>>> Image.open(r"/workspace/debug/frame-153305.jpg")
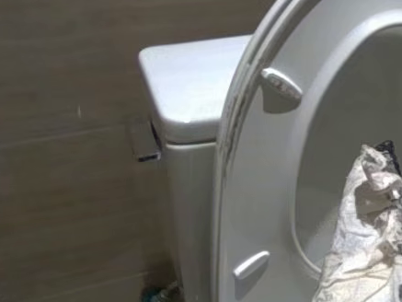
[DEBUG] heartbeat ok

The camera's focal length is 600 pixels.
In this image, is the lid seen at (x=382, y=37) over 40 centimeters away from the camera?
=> yes
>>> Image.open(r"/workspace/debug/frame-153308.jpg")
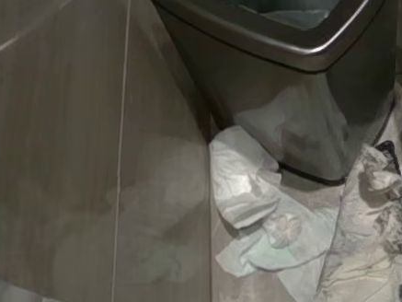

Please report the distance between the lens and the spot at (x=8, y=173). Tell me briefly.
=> Looking through the camera, the spot at (x=8, y=173) is about 39.3 centimeters away.
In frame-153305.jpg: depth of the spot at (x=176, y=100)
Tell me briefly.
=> In camera coordinates, the spot at (x=176, y=100) has a depth of 66.1 centimeters.
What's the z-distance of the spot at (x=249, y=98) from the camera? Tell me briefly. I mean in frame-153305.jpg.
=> The depth of the spot at (x=249, y=98) is 57.4 centimeters.
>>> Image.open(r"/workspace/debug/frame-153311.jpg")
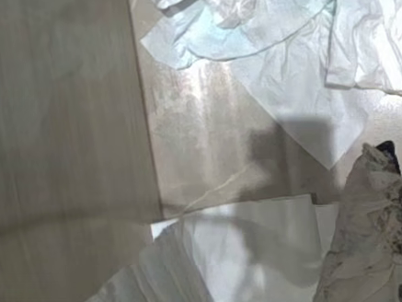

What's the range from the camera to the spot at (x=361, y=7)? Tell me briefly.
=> Seen from the camera, the spot at (x=361, y=7) lies at a depth of 51.1 centimeters.
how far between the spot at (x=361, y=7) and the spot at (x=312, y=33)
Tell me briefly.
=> The real-world distance between the spot at (x=361, y=7) and the spot at (x=312, y=33) is approximately 4.8 centimeters.
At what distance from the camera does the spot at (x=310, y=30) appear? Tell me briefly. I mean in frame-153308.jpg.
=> The estimated depth of the spot at (x=310, y=30) from the camera is 54.5 centimeters.
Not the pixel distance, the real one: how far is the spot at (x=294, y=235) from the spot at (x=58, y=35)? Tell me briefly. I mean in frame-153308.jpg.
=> The distance of the spot at (x=294, y=235) from the spot at (x=58, y=35) is about 38.0 centimeters.
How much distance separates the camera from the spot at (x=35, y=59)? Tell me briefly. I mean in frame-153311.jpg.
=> The range from the camera to the spot at (x=35, y=59) is 41.7 centimeters.
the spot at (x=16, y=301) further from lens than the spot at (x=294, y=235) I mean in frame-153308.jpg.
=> no
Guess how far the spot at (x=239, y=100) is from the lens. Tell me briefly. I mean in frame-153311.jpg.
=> The depth of the spot at (x=239, y=100) is 55.0 centimeters.
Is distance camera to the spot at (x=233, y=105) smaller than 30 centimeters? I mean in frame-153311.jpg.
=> no
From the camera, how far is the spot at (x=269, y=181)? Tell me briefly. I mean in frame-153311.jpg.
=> The spot at (x=269, y=181) has a depth from the camera of 54.6 centimeters.
